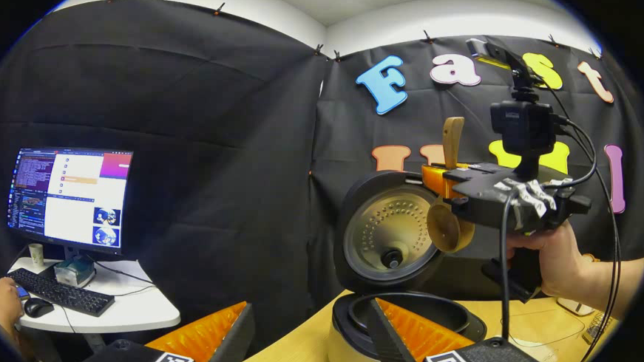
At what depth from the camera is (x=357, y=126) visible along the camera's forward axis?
3.369ft

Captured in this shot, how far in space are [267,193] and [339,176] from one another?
0.993 ft

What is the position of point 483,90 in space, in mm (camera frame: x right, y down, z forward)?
(625, -425, 693)

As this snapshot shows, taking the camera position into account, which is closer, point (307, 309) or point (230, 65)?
point (230, 65)

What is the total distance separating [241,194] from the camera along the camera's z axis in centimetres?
83.6

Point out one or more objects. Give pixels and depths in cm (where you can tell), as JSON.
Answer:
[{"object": "monitor", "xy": [70, 196]}, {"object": "white desk", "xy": [140, 312], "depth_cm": 27.9}, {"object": "wooden spoon", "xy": [446, 227]}, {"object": "keyboard", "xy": [60, 292]}]

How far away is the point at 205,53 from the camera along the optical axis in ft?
2.270

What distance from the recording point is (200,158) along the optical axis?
29.24 inches

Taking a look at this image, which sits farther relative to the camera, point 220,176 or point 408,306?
point 220,176

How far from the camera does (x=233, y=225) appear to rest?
80.5 centimetres

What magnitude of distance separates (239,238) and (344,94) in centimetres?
90.8

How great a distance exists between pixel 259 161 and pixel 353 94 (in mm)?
603

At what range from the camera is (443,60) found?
0.822m

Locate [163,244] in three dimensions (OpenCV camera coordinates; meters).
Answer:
(-0.535, 0.229, 0.631)

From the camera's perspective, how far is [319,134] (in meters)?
1.075

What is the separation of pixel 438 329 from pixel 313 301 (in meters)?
0.970

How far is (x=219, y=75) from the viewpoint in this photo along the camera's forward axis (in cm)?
75.6

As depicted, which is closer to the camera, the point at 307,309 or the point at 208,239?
the point at 208,239
